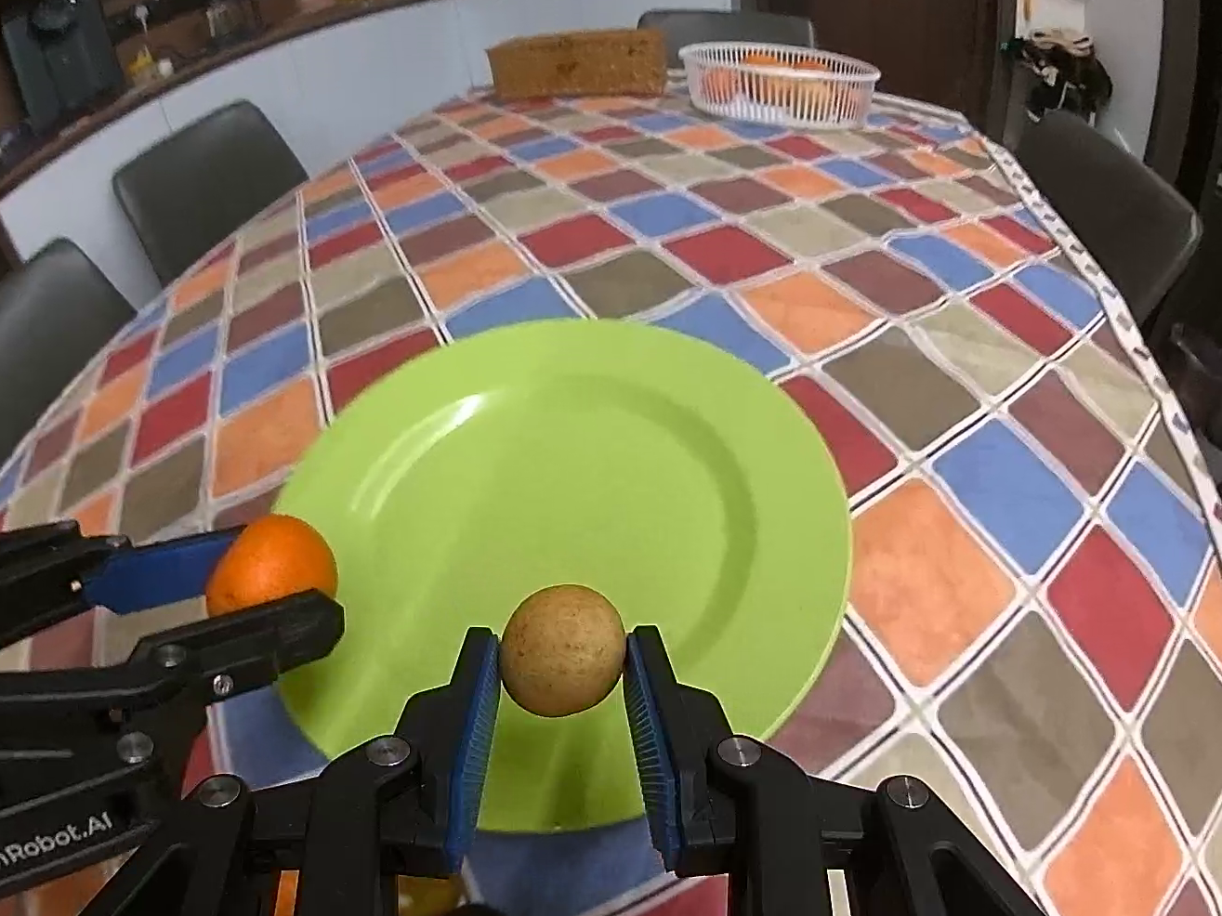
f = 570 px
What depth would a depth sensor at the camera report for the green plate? 9.0 inches
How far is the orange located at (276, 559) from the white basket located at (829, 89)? 27.6 inches
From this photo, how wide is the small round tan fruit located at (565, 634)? 1.0 inches
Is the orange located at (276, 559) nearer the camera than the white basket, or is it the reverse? the orange
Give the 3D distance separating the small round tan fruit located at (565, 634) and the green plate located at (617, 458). 4.9 inches
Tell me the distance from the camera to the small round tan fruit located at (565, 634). 4.5 inches
